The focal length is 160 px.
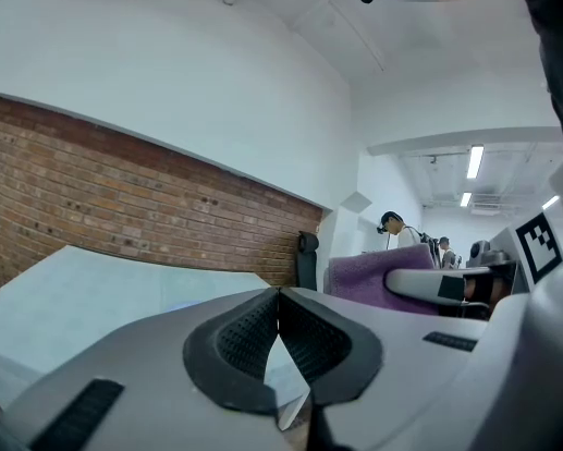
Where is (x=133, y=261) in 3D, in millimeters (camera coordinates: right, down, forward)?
(-778, 216, 693)

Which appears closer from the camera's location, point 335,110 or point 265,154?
point 265,154

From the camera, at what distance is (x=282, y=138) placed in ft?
3.543

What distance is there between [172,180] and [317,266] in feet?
4.426

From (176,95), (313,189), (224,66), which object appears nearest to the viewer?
(176,95)

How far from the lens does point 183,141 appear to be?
0.707 m

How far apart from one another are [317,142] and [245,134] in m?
0.680

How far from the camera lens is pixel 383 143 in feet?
4.316

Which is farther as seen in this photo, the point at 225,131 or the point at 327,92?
the point at 327,92

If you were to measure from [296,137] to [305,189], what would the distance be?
408 mm

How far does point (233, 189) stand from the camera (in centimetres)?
106.0

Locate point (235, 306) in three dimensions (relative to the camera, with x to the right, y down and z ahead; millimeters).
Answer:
(-25, 46, 87)

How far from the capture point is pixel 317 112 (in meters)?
1.266

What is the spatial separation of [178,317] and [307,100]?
63.27 inches

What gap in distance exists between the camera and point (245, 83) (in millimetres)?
840

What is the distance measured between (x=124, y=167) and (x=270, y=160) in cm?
88.6

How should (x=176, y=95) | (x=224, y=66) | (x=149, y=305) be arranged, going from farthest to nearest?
(x=224, y=66) > (x=176, y=95) > (x=149, y=305)

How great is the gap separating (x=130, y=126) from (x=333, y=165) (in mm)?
1549

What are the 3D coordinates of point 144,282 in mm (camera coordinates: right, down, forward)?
(-584, 263, 574)

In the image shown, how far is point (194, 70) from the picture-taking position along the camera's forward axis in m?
0.635

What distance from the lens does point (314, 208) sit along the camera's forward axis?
5.132 feet

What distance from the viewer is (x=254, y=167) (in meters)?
0.984

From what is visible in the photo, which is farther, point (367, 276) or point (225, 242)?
point (225, 242)
